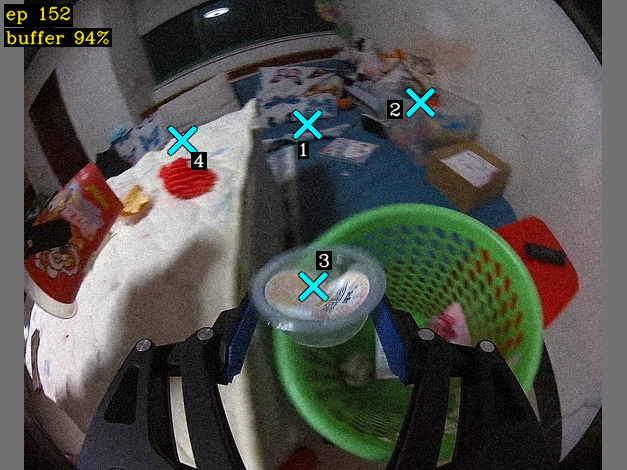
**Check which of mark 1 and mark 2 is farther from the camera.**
mark 1

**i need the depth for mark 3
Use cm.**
10.9cm

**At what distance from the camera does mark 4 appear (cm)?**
48.0cm

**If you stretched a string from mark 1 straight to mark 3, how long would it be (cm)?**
126.3cm

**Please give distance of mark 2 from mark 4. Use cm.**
95.4cm

